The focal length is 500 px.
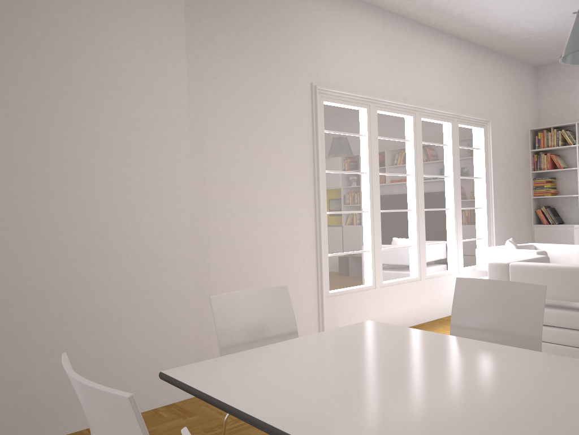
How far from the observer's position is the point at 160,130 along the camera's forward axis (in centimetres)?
352

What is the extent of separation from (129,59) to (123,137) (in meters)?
0.53

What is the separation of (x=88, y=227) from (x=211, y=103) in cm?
142

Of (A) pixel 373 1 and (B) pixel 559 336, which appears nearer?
(B) pixel 559 336

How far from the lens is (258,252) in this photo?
427 cm

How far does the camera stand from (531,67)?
781cm

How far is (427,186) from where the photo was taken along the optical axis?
598cm

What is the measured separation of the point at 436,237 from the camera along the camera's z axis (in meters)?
6.07

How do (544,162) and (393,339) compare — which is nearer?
(393,339)

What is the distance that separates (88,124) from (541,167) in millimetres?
6739

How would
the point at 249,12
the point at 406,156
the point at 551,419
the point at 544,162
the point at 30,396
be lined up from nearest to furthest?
the point at 551,419 < the point at 30,396 < the point at 249,12 < the point at 406,156 < the point at 544,162

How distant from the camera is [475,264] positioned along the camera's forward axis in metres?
6.63

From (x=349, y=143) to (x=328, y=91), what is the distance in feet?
1.95

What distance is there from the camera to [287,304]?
2.61 metres

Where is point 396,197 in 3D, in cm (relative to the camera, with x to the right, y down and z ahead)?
(119, -10, 559)

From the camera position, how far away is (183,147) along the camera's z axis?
11.9ft

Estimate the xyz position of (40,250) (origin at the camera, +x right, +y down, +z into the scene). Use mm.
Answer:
(-1486, 260, 2991)

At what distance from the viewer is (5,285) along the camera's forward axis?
2.87 metres

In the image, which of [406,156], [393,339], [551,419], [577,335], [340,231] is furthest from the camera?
[406,156]

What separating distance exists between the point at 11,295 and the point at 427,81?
4899 mm

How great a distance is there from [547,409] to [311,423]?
0.68 metres

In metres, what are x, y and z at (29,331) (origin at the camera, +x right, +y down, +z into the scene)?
(-1.52, 0.73, 2.94)

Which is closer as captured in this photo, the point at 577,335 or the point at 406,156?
the point at 577,335
